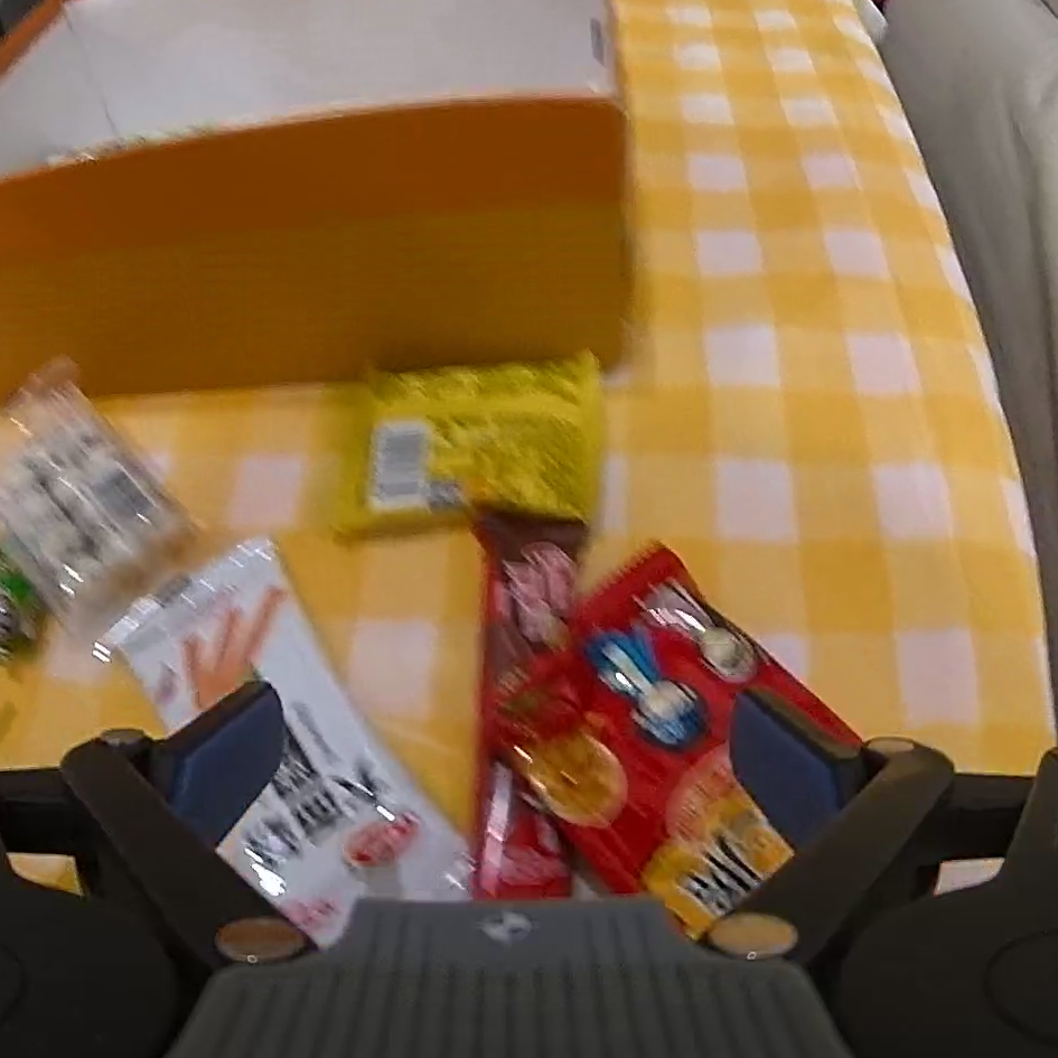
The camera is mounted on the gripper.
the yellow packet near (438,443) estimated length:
9 centimeters
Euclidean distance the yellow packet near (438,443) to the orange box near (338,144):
10 centimeters
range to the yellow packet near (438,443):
27 centimeters
